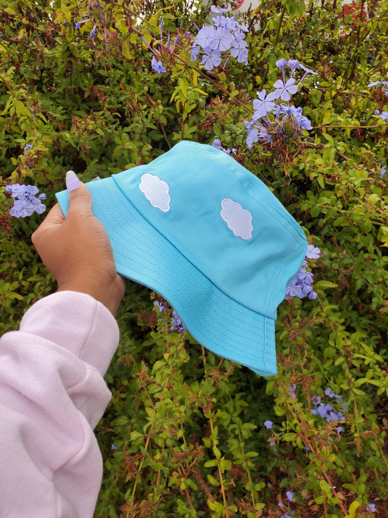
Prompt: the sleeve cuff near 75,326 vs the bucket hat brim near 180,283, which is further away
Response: the bucket hat brim

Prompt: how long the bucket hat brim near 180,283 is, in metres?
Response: 0.313 m

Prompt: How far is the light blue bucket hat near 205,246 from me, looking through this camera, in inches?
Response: 19.0 in

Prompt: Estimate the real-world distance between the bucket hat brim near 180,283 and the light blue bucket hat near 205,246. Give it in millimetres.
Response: 51 mm

